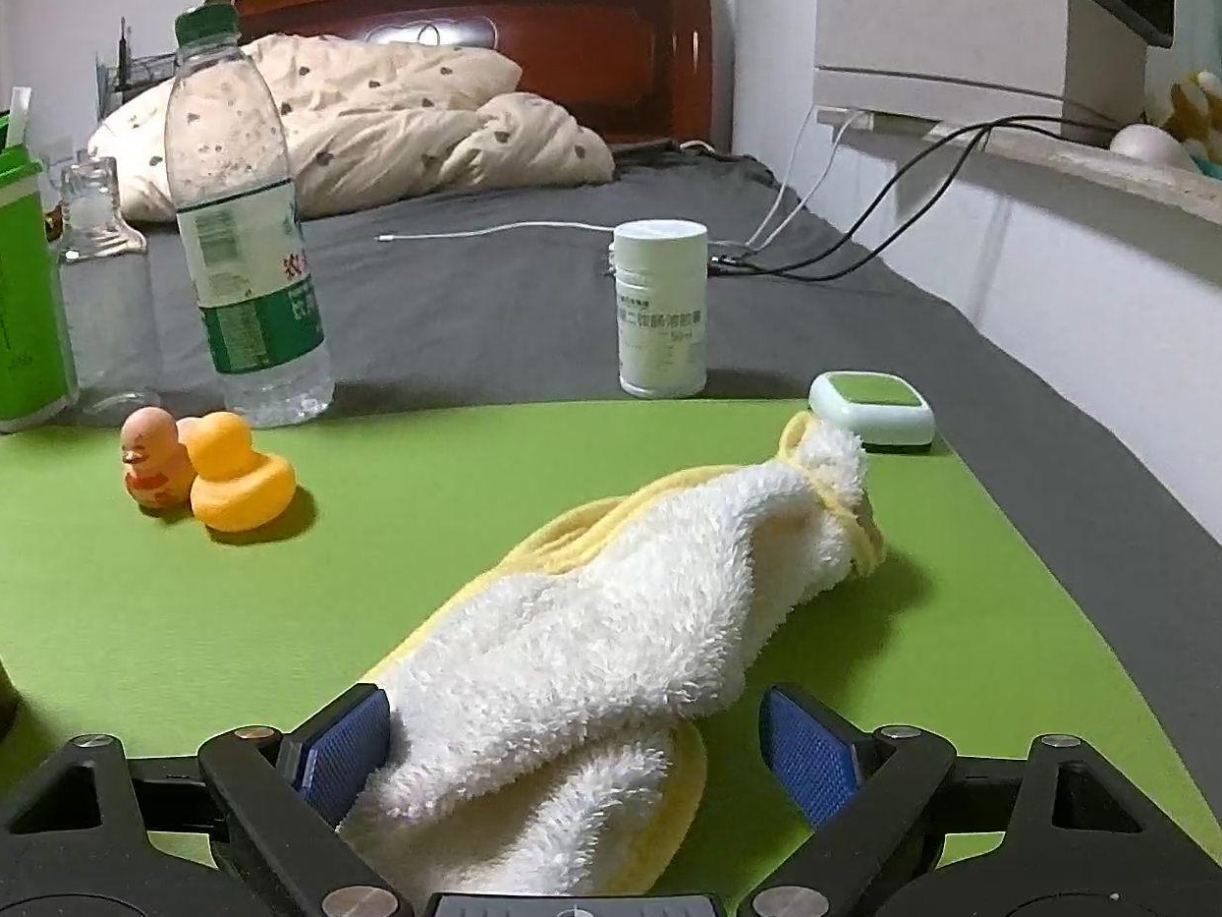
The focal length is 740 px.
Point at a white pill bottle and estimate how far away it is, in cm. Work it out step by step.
Position in the image: (660, 308)
Opposite edges: (659, 219), (659, 398)
Size in pixels = 398 - 219 = 179 px
Real size ≈ 9.0 cm
Depth = focal length * real size / size in pixels = 740 * 9.0 / 179 = 37.2 cm
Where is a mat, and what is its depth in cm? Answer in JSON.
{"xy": [85, 583], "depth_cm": 24.4}
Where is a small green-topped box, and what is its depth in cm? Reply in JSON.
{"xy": [871, 411], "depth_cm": 30.3}
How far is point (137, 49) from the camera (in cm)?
174.8
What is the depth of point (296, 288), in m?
0.344
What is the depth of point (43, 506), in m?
0.293
